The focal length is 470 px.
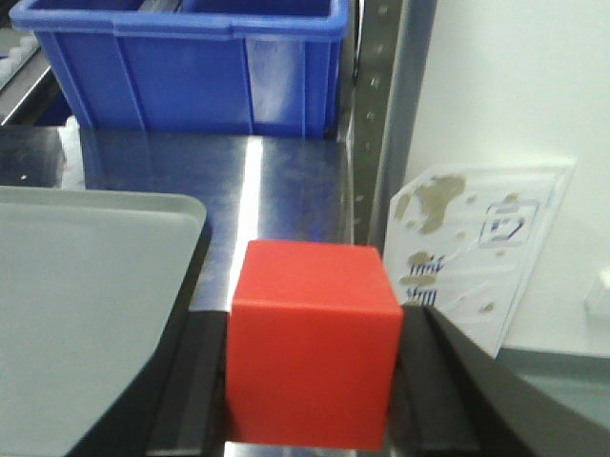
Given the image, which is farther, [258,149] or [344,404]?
[258,149]

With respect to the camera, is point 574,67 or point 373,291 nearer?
point 373,291

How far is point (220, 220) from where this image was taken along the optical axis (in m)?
0.46

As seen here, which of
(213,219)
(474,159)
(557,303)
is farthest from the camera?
(557,303)

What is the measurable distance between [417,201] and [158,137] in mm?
469

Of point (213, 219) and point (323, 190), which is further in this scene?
point (323, 190)

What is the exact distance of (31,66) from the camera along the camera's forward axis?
69.8 centimetres

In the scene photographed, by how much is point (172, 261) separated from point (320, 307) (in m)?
0.34

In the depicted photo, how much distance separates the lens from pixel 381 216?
906 mm

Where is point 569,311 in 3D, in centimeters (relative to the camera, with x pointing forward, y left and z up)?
(102.7, -56.7, -21.4)

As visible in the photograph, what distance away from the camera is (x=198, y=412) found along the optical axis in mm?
80

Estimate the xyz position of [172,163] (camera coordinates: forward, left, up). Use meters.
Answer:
(0.529, 0.146, 0.055)

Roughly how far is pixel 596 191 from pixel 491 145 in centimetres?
21.7

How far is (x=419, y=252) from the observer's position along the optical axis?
913 millimetres

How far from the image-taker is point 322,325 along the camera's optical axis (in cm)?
9.0

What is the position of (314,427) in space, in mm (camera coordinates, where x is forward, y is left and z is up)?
(98, -2, -44)

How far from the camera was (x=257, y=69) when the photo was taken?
0.52 m

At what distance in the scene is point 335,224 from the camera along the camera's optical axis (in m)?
0.46

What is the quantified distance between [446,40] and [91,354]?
627 millimetres

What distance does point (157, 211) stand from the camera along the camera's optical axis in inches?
17.76

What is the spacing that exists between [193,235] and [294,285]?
0.35m

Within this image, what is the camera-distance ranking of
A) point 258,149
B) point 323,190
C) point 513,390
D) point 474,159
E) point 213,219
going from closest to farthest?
point 513,390
point 213,219
point 323,190
point 258,149
point 474,159

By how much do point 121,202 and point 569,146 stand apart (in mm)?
707
